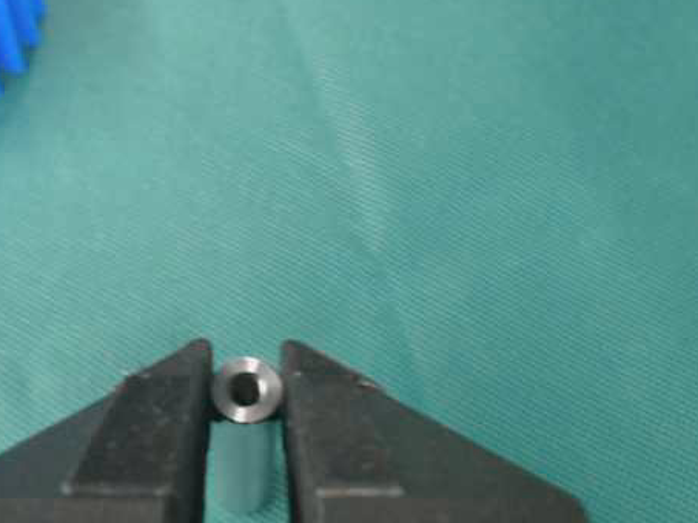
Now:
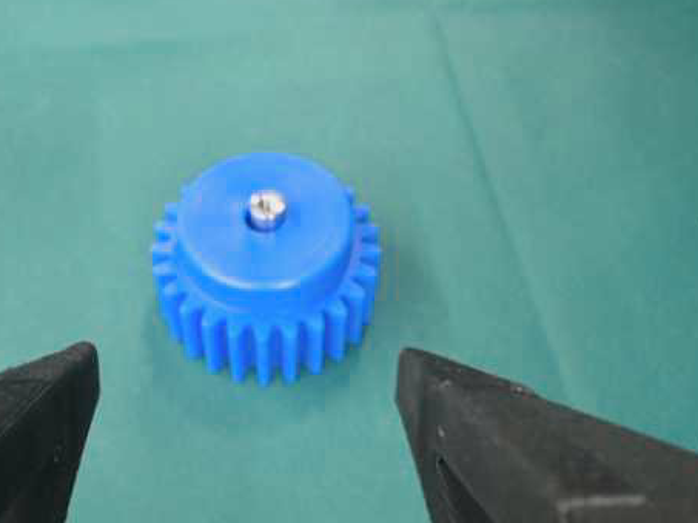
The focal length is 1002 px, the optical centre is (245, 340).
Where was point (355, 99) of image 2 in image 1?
out of view
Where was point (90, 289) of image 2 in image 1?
out of view
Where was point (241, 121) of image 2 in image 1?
out of view
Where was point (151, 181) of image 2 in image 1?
out of view
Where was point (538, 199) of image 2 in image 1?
out of view
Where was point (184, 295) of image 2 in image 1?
out of view
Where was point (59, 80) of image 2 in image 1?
out of view
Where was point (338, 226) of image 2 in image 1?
out of view
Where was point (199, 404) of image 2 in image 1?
out of view
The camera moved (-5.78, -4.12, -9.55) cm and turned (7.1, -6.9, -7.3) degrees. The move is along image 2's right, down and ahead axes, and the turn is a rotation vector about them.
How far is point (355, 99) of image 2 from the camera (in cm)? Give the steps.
Same point in image 1: out of view, so can't triangulate
Depth: about 42.3 cm
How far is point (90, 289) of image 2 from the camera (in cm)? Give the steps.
Same point in image 1: out of view, so can't triangulate
Depth: about 37.3 cm
